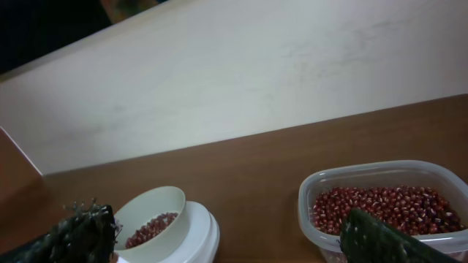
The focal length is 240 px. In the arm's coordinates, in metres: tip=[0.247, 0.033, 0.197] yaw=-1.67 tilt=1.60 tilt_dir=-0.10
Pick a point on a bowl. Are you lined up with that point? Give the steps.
Bowl: at (163, 200)
Going straight down, the gripper lands: below the image
Offset right in the image ≈ -0.167 m
Offset up in the image ≈ 0.238 m
Image right, in the arm's axes = (cos(yaw), sin(yaw)) = (cos(-1.67), sin(-1.67)) = (-0.099, -0.995)
Image up, in the arm's axes = (-sin(yaw), cos(yaw)) = (0.995, -0.099)
Move = offset right · image right + offset up · image up = -0.167 · (-0.099, -0.995) + 0.238 · (0.995, -0.099) = (0.253, 0.143) m
Goal = tip + move = (0.247, 0.033) + (0.253, 0.143) = (0.500, 0.176) m
Length of the move = √(0.253² + 0.143²) = 0.291 m
Lined up (within 0.02 m)? 0.291 ≥ 0.02, so no
